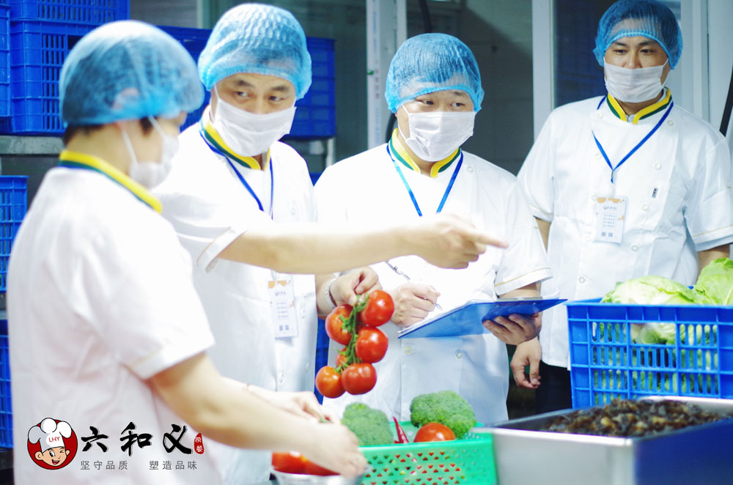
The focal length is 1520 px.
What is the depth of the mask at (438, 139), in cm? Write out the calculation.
Edges: (401, 133), (472, 133)
Physical size ≈ 14.9 cm
Size in the image = 472 - 401 = 71 px
Distance from the camera = focal length · physical size / size in the image = 1520 · 14.9 / 71 = 319.0 cm
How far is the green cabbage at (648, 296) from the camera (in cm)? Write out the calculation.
Edges: (601, 301), (696, 301)
Physical size ≈ 19.2 cm
Size in the image = 696 - 601 = 95 px
Distance from the camera = focal length · physical size / size in the image = 1520 · 19.2 / 95 = 307.2 cm
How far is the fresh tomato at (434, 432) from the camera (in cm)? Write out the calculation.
Edges: (414, 438), (455, 436)
Physical size ≈ 6.8 cm
Size in the image = √((455 - 414)² + (438 - 436)²) = 41 px
Distance from the camera = focal length · physical size / size in the image = 1520 · 6.8 / 41 = 252.1 cm
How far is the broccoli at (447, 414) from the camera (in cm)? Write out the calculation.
Edges: (410, 404), (477, 422)
Physical size ≈ 11.7 cm
Size in the image = √((477 - 410)² + (422 - 404)²) = 69 px
Distance from the camera = focal length · physical size / size in the image = 1520 · 11.7 / 69 = 257.7 cm
